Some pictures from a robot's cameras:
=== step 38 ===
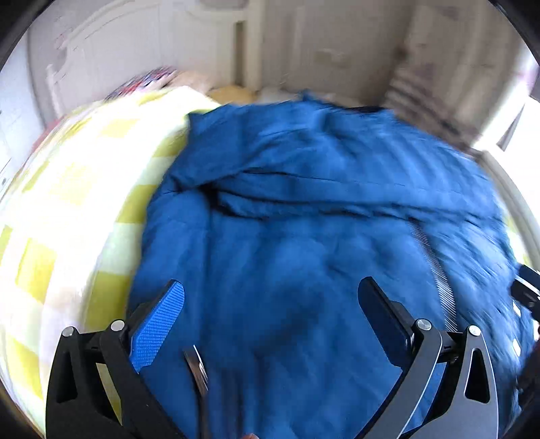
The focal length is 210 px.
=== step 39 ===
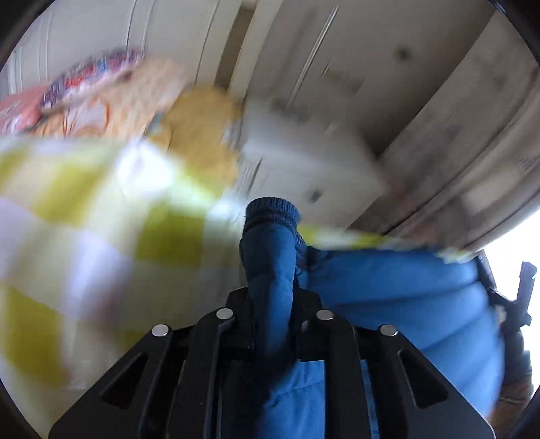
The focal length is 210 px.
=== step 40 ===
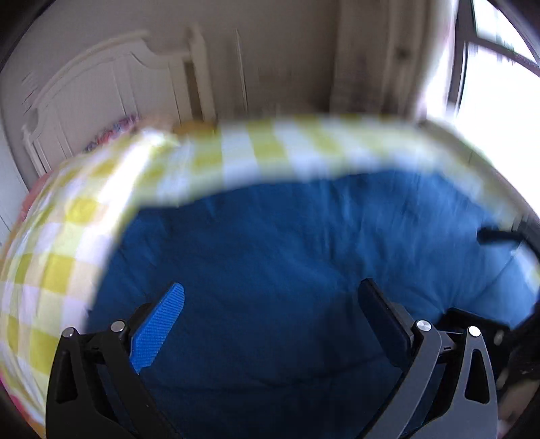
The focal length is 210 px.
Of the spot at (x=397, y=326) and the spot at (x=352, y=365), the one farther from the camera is the spot at (x=352, y=365).
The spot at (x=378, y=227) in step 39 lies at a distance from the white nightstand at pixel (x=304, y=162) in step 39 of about 19.3 inches.
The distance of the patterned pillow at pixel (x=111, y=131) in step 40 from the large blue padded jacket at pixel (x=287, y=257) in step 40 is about 37.2 inches.
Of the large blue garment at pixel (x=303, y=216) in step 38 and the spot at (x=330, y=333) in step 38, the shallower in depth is the spot at (x=330, y=333) in step 38.
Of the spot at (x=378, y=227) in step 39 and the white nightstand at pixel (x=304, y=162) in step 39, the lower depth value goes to the white nightstand at pixel (x=304, y=162) in step 39.
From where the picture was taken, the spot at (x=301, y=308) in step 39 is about 3.2 inches away.
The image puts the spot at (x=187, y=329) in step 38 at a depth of 4.7 inches.
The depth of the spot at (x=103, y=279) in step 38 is 5.7 inches.
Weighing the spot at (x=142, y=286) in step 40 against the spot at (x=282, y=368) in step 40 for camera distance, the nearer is the spot at (x=282, y=368) in step 40.
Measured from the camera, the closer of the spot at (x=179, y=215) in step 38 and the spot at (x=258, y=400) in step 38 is the spot at (x=258, y=400) in step 38.
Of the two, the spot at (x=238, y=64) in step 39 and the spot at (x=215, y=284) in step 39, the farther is the spot at (x=238, y=64) in step 39.
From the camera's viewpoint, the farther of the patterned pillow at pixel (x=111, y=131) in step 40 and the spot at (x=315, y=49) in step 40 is the spot at (x=315, y=49) in step 40.
